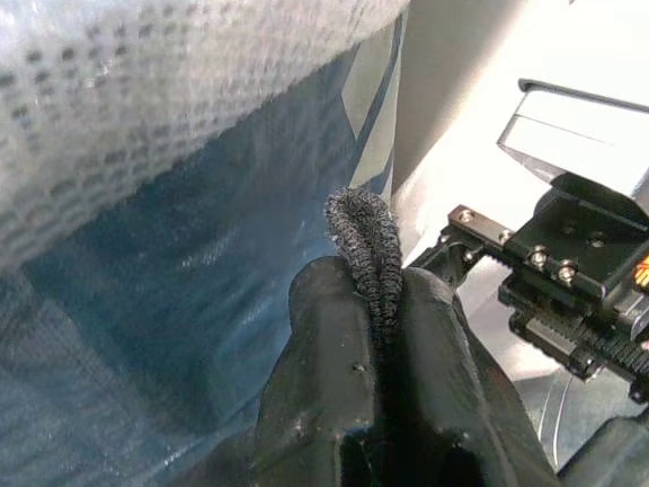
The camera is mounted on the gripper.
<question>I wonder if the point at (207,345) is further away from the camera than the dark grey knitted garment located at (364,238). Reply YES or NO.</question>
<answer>YES.</answer>
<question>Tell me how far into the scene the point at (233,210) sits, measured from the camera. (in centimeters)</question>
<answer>It's roughly 22.2 centimeters from the lens.</answer>
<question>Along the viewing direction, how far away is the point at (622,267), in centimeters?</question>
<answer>Around 12.5 centimeters.</answer>
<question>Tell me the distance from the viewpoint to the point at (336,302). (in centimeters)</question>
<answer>I'd say 7.2 centimeters.</answer>
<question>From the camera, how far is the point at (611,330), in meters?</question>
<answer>Around 0.131 meters.</answer>
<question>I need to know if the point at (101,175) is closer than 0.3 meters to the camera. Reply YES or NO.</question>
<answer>YES.</answer>
